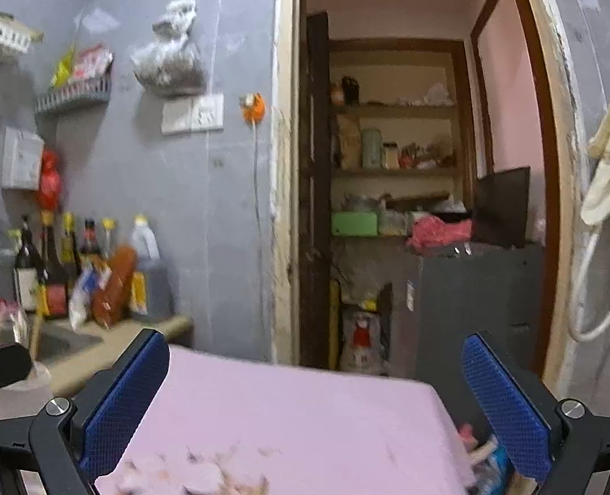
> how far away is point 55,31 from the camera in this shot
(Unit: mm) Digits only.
768
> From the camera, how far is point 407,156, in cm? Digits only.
194.9
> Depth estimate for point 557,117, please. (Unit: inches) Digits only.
26.4
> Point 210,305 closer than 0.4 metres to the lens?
No
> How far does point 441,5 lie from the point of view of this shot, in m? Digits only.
1.675
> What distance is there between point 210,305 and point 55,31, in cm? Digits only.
102.9
